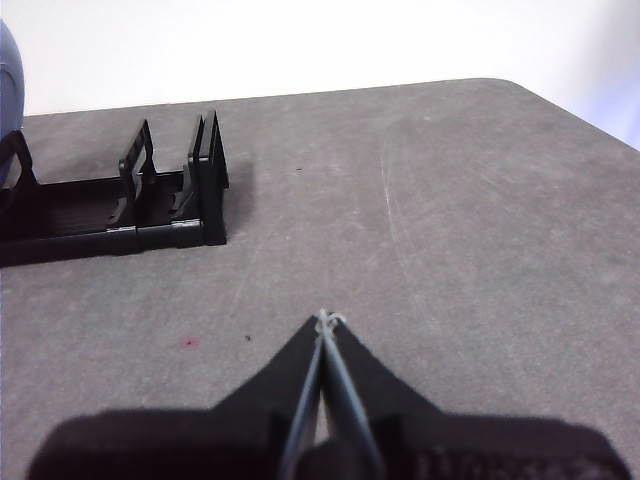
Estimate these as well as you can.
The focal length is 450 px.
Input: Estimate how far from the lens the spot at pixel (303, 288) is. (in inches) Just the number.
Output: 12.9
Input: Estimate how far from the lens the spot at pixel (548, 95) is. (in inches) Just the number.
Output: 30.8
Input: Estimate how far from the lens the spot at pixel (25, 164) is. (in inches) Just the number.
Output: 16.8
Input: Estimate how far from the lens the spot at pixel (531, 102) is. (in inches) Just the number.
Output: 25.8
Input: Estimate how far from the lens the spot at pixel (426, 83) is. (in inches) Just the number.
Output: 29.4
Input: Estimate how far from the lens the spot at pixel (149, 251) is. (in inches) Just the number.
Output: 14.8
